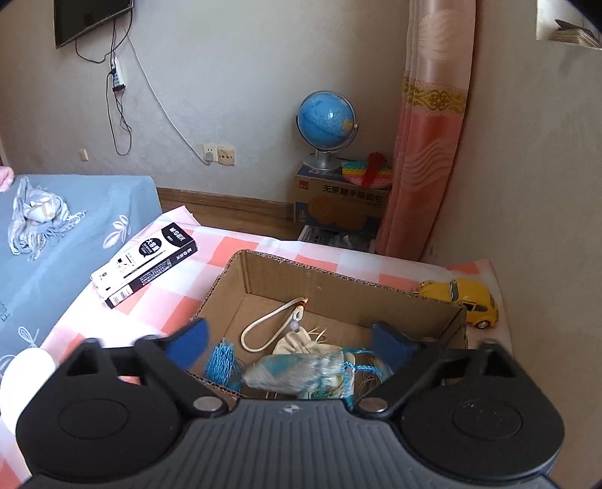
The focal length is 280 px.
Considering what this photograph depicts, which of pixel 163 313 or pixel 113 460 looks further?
pixel 163 313

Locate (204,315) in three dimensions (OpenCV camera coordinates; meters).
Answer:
(-0.076, 0.049, 0.228)

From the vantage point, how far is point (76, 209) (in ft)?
2.06

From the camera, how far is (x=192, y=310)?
310 millimetres

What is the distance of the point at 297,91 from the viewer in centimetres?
95.0

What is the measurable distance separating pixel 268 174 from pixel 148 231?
35.02 inches

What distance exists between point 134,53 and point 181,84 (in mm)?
345

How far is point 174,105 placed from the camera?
1095 millimetres

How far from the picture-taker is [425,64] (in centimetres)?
45.5

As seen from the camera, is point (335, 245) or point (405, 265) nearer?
point (405, 265)

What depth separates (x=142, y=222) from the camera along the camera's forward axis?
2.523ft

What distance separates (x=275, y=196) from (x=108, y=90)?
1131mm

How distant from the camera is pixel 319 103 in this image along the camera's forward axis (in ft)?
2.64

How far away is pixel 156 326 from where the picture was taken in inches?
11.50

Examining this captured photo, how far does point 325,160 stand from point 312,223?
9.49 inches

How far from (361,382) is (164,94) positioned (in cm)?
138.7

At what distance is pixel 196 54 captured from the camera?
0.90 metres

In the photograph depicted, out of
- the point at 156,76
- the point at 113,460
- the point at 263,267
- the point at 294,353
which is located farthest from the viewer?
the point at 156,76

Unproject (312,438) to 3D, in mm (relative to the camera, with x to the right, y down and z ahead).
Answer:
(4, 35, 47)

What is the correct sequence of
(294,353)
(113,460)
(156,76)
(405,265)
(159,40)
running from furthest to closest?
(156,76), (159,40), (405,265), (294,353), (113,460)

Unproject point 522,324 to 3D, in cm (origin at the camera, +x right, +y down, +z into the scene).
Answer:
(27.8, 8.1, 24.9)

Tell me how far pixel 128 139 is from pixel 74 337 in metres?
1.42
